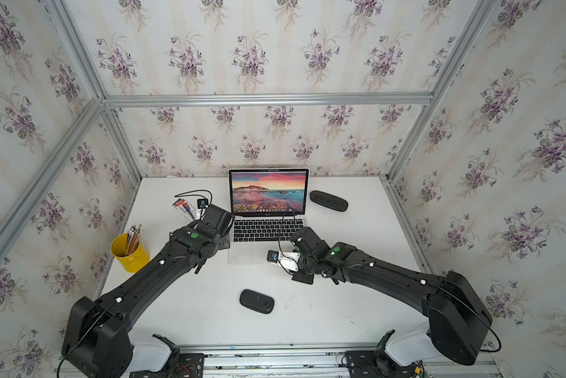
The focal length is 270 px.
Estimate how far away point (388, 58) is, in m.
0.895
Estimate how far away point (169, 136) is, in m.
1.116
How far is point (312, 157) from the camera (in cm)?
120.4
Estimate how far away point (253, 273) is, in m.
0.943
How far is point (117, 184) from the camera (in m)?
1.106
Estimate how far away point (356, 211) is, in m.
1.107
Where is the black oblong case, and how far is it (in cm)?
(333, 202), 110.3 cm
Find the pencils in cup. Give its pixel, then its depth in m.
(135, 231), 0.837 m
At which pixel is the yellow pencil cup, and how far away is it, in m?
(117, 245), 0.894 m
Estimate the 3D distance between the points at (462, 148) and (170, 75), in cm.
102.6
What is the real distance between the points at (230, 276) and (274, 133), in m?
0.600
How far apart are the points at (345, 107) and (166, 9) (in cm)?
68.9
